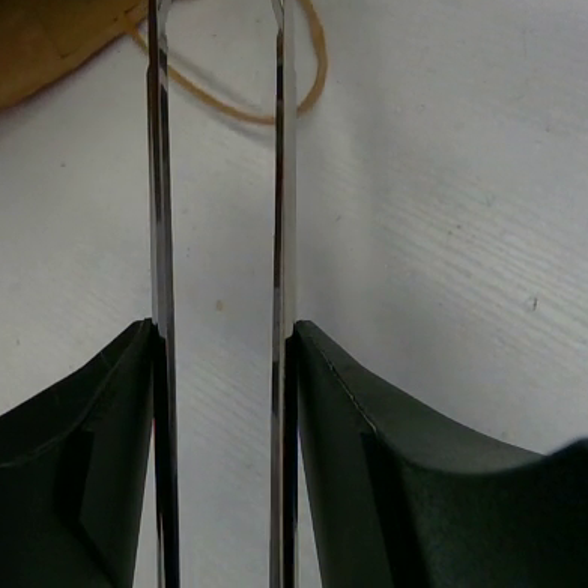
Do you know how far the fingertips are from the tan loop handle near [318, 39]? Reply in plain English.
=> Distance is 156 millimeters.
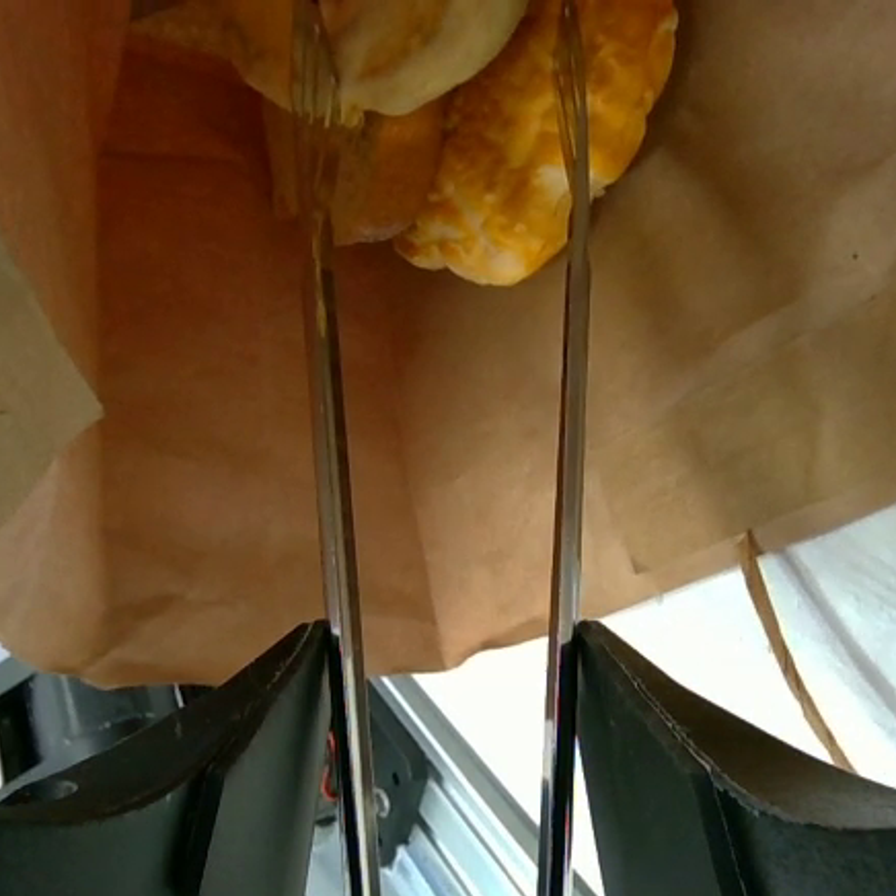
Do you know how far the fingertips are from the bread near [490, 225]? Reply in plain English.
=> Distance is 150 millimeters.
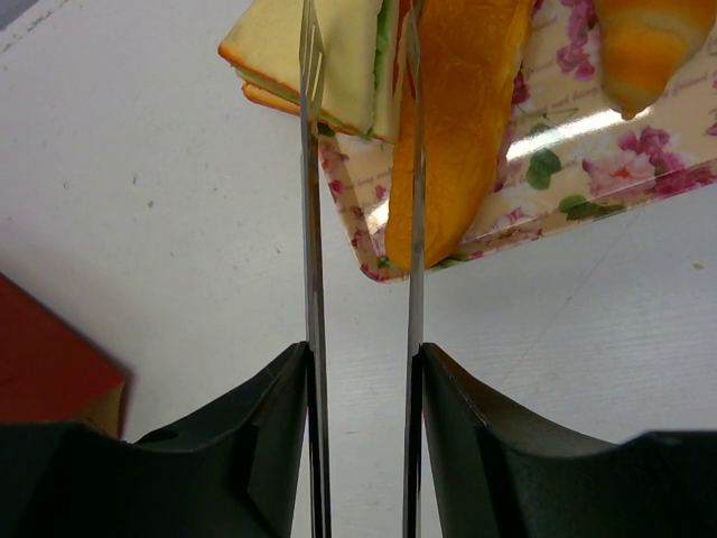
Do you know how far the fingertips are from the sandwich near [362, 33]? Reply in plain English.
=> Distance is 147 millimeters.
